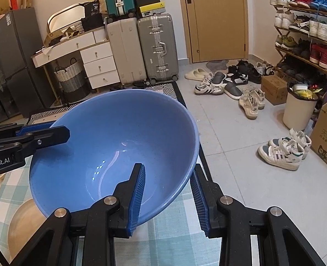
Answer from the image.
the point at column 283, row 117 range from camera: 44.8 in.
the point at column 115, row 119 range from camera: 9.1 in.
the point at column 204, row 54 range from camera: 94.2 in.
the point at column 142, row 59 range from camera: 71.3 in.
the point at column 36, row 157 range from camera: 6.0 in.
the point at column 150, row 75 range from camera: 76.2 in.
